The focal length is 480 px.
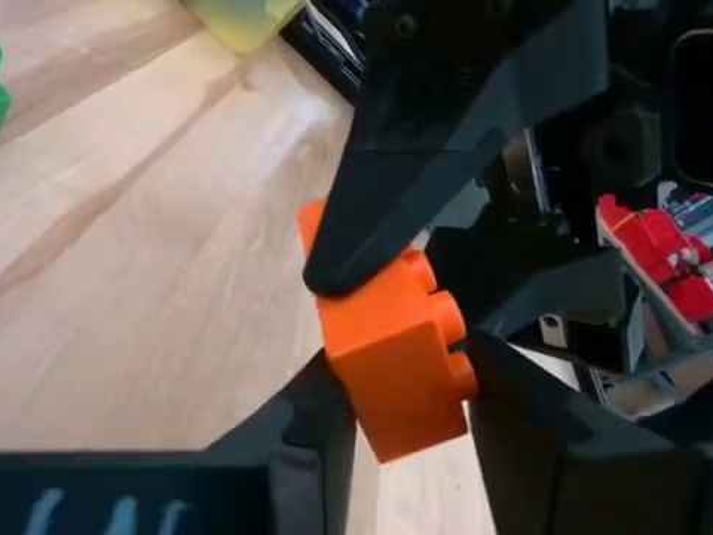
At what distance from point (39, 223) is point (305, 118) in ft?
0.921

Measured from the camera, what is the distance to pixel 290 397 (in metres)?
0.073

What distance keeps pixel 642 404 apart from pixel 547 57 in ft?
12.771

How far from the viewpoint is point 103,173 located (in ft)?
0.763

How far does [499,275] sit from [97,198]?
18.6cm

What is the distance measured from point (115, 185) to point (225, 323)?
0.087 m

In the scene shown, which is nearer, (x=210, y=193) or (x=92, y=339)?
(x=92, y=339)

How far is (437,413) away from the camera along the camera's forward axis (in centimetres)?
9.1

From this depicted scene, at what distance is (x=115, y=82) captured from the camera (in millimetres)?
276

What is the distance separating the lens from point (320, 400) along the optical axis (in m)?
0.072

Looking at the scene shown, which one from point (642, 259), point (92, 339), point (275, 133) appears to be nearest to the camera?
point (92, 339)

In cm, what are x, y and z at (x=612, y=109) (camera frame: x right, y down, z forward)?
(7.0, -4.3, 13.1)

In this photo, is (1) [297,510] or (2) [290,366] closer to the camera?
(1) [297,510]

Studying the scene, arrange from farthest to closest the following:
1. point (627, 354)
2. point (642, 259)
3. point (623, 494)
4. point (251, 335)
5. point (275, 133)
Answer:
point (642, 259)
point (275, 133)
point (251, 335)
point (627, 354)
point (623, 494)

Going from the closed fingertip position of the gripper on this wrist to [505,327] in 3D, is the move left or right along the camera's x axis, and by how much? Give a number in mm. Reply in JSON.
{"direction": "right", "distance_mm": 30}

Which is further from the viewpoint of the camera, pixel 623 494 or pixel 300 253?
pixel 300 253

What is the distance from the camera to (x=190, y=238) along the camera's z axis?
0.817 ft

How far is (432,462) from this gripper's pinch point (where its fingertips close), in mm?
203

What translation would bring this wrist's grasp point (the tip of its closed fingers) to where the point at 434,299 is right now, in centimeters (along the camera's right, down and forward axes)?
(0.4, -1.4, -2.1)

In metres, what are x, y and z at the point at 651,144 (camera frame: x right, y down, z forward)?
(0.081, -0.034, 0.132)

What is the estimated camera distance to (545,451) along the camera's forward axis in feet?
0.203

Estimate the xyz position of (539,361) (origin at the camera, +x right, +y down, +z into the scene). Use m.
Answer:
(0.193, 0.100, 0.505)

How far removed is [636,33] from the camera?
0.123 meters

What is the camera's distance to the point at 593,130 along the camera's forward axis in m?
0.135

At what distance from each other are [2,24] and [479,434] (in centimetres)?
29.6

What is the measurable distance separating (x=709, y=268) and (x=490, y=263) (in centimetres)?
301.2

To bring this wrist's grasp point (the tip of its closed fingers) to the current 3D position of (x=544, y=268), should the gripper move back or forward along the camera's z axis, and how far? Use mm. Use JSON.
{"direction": "forward", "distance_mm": 23}
